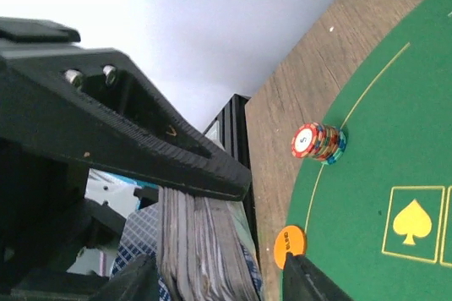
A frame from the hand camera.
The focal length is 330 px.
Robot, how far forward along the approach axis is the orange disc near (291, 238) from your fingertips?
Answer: Approx. 21.7 cm
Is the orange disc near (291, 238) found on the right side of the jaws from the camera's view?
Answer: Yes
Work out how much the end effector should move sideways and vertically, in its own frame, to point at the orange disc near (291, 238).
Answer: Right by 7.8 cm, down by 16.5 cm
